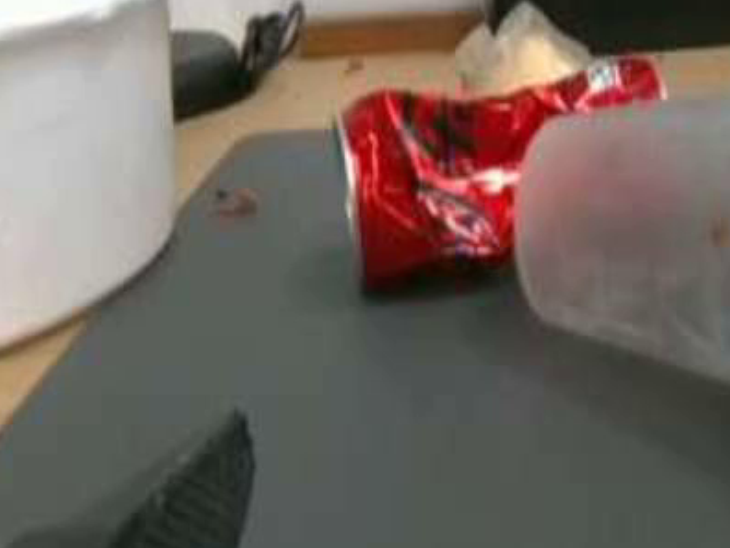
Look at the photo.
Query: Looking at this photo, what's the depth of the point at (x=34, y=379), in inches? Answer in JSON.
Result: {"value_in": 13.4}
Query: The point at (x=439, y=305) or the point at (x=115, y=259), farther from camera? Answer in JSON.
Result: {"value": "point at (x=115, y=259)"}
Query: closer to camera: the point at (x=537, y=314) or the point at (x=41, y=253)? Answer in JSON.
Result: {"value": "point at (x=537, y=314)"}
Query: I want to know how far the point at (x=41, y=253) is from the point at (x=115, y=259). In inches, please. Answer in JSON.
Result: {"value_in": 1.3}
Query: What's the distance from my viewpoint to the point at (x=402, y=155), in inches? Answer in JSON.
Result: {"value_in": 12.9}
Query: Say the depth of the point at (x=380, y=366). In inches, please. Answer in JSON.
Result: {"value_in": 11.8}
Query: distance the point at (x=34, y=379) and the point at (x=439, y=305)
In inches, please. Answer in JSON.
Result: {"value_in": 5.6}
